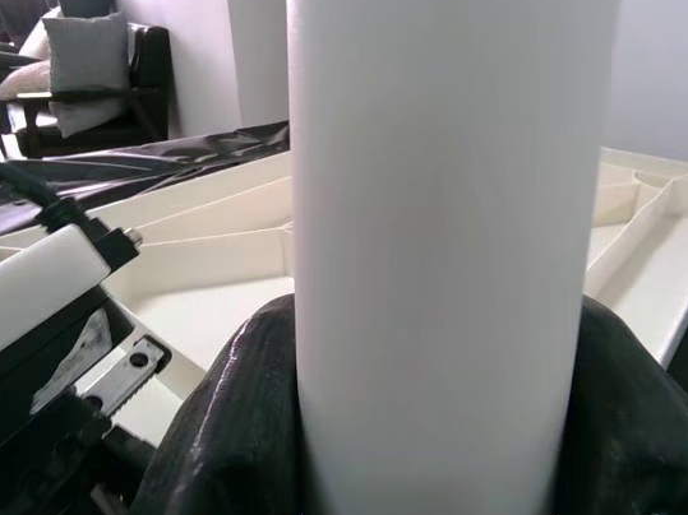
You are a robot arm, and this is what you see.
(1) Tell me how far into the scene the spot at pixel <104, 170> sits, measured from the camera. (Unit: inches)
Solution: 21.3
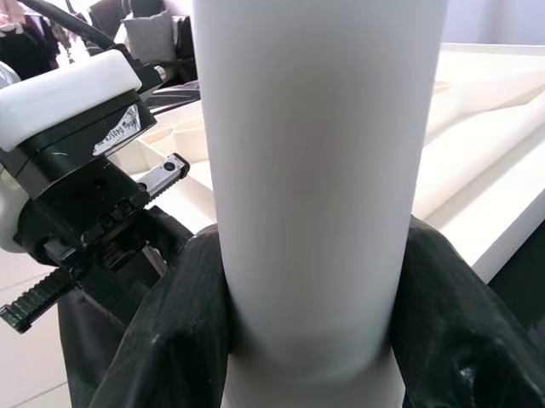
(2) Tell me how far into the scene the tube at <320, 169> sits, measured from the camera. (Unit: inches)
Solution: 2.0
